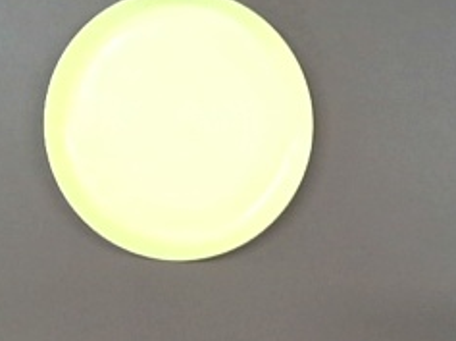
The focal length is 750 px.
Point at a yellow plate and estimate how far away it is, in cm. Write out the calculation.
Position in the image: (179, 124)
Opposite edges: (45, 124), (312, 124)
Size in the image = 312 - 45 = 267 px
True size ~ 18.7 cm
Depth = focal length * true size / size in the image = 750 * 18.7 / 267 = 52.5 cm
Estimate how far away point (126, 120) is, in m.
0.530
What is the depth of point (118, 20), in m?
0.514
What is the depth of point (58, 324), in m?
0.556
